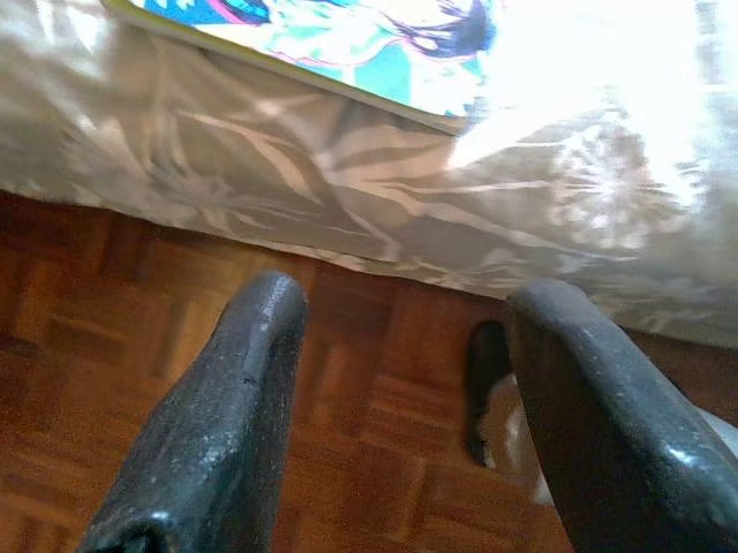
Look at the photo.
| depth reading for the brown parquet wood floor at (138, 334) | 75cm |
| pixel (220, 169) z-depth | 26cm |
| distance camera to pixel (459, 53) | 21cm |
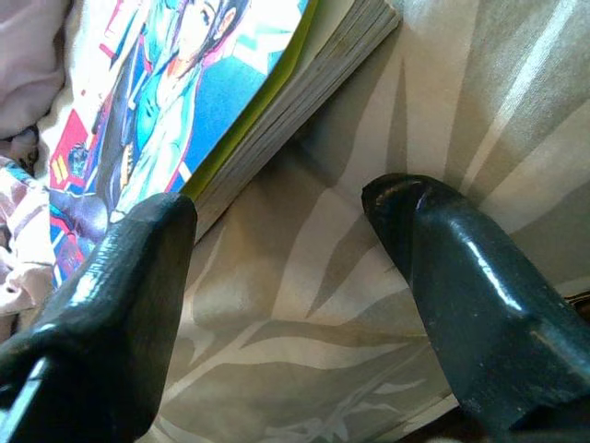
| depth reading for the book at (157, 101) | 13cm |
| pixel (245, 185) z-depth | 10cm |
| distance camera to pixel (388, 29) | 8cm |
